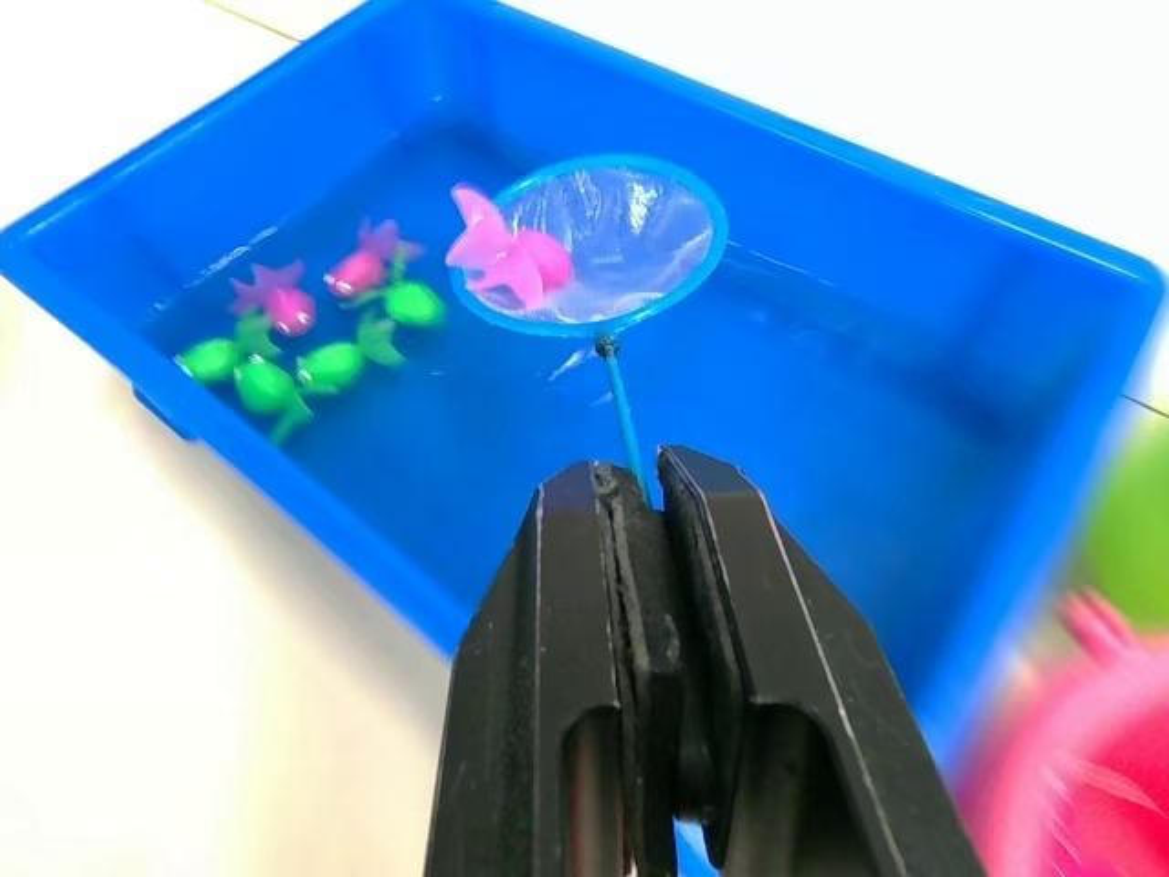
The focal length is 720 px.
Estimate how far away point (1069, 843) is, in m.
0.159
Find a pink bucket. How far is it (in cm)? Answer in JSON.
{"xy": [1036, 771], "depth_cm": 15.7}
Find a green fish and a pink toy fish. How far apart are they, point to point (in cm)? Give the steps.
Green fish: at (326, 369), depth ≈ 25.4 cm
Pink toy fish: at (274, 291), depth ≈ 27.7 cm
Difference in the image plane ≈ 4.3 cm
Depth difference = 27.7 − 25.4 = 2.3 cm
Straight-line distance = √(difference in the image plane² + depth difference²) = √(4.3² + 2.3²) = 4.9 cm
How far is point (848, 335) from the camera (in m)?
0.255
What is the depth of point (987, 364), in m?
0.237
